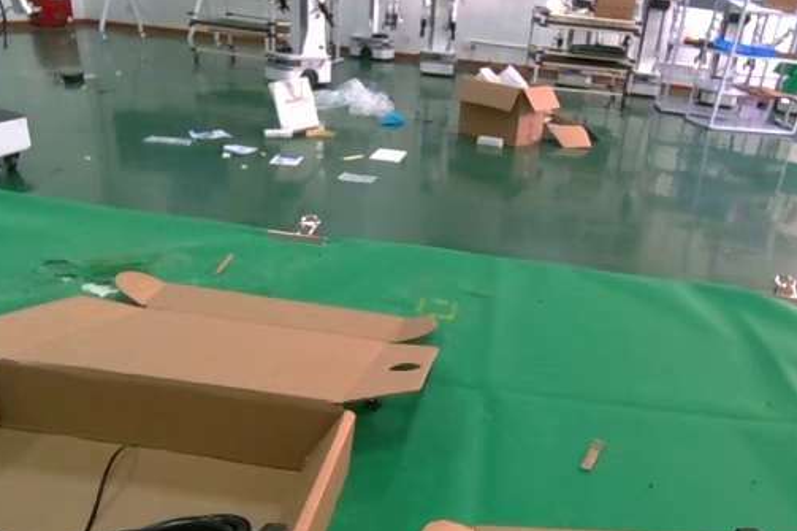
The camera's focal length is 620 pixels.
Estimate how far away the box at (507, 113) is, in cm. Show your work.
True size ≈ 57.2 cm
Edge pixels: (460, 108), (544, 118)
Apparent size = √((544 − 460)² + (118 − 108)²) = 85 px
Depth = focal length × true size ÷ apparent size = 620 × 57.2 ÷ 85 = 417.2 cm
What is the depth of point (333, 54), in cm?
609.5
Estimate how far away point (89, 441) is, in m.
0.41
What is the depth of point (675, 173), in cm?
398.9
